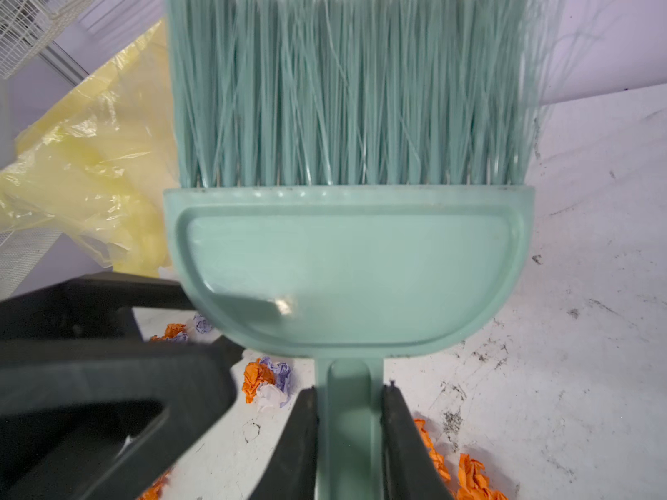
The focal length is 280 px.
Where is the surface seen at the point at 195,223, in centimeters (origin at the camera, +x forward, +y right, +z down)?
(9.2, -4.4, -0.8)

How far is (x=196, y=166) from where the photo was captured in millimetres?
93

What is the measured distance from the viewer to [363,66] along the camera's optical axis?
84mm

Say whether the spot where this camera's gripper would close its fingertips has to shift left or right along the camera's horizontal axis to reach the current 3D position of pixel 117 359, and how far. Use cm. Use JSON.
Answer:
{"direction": "left", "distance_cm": 5.1}

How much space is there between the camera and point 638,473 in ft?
0.59

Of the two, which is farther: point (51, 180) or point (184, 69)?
point (51, 180)

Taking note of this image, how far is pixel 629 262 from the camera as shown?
0.777ft

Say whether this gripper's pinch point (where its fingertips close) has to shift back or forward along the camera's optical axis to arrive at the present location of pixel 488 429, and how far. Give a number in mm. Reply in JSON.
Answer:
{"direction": "forward", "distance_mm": 133}

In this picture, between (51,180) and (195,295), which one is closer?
(195,295)

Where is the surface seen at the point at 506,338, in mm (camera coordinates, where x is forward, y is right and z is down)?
(253, 160, 76)

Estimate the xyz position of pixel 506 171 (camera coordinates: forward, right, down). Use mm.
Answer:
(88, 57, -24)

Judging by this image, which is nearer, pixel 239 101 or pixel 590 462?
pixel 239 101

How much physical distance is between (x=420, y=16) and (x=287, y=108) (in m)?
0.05

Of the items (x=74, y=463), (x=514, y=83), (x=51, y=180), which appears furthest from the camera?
(x=51, y=180)

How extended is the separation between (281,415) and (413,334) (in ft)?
0.92

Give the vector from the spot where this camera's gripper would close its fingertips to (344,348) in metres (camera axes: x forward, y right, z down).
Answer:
(-0.005, 0.000, -0.018)

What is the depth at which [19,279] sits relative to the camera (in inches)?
19.93

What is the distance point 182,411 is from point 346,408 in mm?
48

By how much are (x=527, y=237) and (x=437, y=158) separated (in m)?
0.04

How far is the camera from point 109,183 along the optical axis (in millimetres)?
279

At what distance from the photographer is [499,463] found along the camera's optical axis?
0.708 feet

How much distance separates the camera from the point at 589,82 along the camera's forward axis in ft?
1.12

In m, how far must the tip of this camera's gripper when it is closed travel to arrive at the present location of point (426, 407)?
0.20

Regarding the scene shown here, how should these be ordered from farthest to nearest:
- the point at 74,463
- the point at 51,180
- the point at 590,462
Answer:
1. the point at 51,180
2. the point at 590,462
3. the point at 74,463

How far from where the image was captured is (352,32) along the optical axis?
0.271 ft
